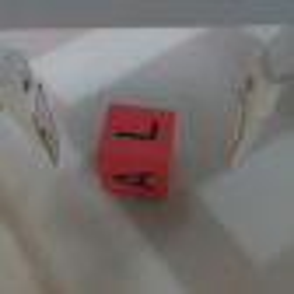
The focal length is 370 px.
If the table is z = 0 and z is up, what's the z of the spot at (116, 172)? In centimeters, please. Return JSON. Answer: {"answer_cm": 2.2}
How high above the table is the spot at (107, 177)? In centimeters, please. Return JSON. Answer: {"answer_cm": 1.6}
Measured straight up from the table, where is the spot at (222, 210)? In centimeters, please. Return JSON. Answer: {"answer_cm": 0.0}
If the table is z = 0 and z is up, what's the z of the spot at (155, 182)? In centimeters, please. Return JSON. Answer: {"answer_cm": 1.8}
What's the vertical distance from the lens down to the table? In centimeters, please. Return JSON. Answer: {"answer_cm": 18.1}
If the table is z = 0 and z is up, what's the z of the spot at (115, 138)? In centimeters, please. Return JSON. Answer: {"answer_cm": 3.6}
